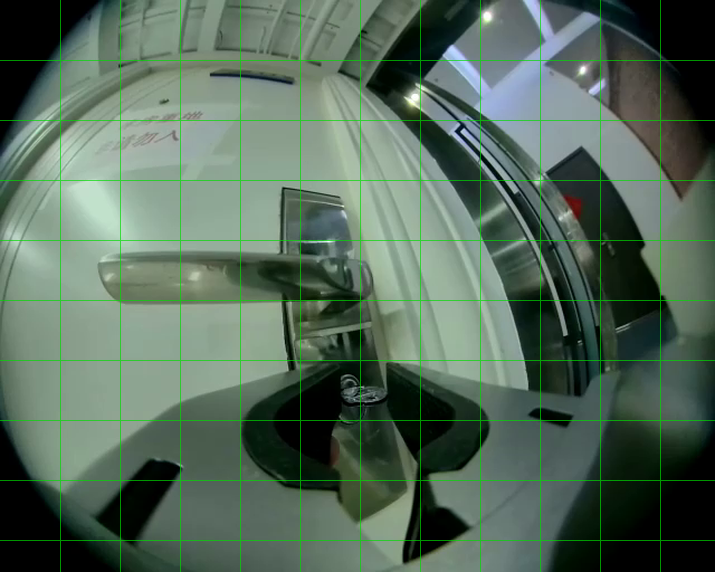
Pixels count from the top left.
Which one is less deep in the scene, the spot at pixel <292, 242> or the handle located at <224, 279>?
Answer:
handle located at <224, 279>
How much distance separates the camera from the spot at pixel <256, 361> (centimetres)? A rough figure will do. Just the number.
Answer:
9
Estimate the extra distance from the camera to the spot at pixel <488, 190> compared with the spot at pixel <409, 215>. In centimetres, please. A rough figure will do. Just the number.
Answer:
12
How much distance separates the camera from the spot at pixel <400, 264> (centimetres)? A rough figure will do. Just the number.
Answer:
15
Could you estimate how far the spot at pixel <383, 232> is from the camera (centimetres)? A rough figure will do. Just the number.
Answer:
15
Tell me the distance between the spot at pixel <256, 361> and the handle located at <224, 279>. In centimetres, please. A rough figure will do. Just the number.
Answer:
6
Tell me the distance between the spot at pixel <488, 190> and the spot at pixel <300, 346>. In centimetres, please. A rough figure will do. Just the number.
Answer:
45
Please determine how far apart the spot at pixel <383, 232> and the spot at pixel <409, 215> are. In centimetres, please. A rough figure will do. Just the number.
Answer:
4
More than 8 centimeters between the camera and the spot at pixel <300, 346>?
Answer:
yes
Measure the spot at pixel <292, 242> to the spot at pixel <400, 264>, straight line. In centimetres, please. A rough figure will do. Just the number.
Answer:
10
